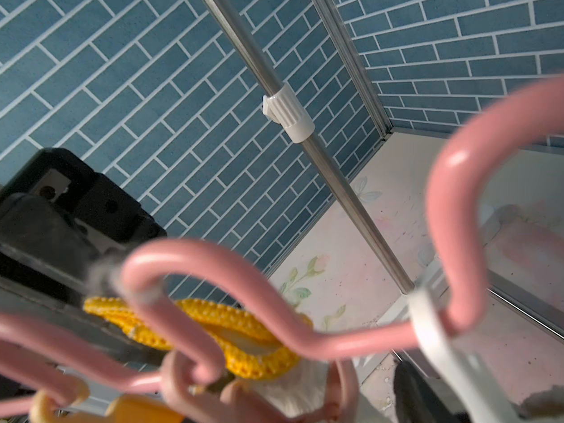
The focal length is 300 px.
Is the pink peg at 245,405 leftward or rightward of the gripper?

left

